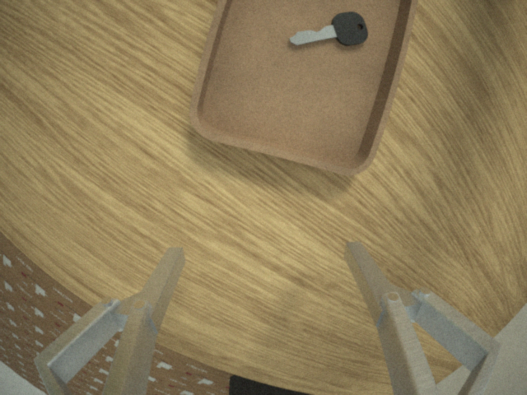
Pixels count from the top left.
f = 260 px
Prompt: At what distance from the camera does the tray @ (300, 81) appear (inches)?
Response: 5.3 inches

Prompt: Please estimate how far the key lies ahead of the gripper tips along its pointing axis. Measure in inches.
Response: 1.7 inches

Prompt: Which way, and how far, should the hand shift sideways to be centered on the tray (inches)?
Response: Right: 0.8 inches

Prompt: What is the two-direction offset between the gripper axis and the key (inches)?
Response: Right: 1.7 inches / up: 4.6 inches

